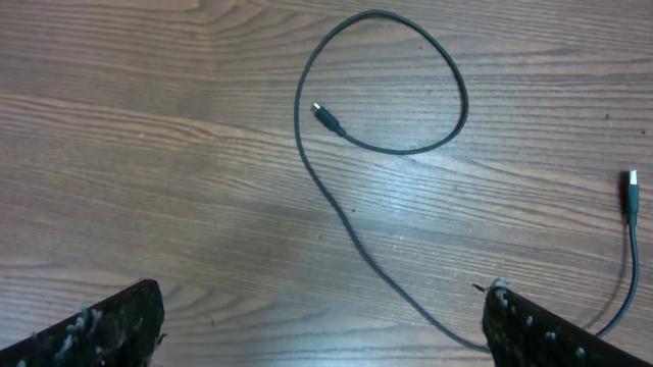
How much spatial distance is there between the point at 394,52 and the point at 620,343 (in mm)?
340

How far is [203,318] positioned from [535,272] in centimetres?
31.6

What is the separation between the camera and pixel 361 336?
0.310m

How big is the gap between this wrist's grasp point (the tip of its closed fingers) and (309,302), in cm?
23.2

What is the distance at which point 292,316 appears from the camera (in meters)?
0.314

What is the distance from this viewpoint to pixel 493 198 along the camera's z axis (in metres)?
0.310

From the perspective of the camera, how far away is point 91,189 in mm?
328

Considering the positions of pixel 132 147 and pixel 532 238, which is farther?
pixel 132 147

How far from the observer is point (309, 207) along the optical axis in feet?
1.041

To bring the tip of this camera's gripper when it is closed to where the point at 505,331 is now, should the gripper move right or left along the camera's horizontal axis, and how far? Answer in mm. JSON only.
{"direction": "right", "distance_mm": 47}

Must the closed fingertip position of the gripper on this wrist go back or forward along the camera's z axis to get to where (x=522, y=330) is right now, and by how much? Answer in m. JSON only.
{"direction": "back", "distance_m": 0.017}

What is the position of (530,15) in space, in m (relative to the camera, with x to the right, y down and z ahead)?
(0.195, -0.163, 0.316)

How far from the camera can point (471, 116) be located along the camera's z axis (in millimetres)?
314

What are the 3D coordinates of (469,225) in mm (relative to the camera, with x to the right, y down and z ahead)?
(133, 39, 310)

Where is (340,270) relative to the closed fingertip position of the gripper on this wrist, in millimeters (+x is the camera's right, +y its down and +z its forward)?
(13, 48, 218)

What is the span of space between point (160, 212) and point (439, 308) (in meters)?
0.282

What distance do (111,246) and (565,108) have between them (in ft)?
1.504

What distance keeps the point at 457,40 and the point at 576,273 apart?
0.808 ft

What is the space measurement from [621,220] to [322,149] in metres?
0.286

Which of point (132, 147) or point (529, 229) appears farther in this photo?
point (132, 147)

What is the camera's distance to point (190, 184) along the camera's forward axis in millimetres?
323

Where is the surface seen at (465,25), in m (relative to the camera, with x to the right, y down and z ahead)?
(0.134, -0.153, 0.319)

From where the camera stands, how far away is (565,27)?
31.4cm

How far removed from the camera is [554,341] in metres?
0.068
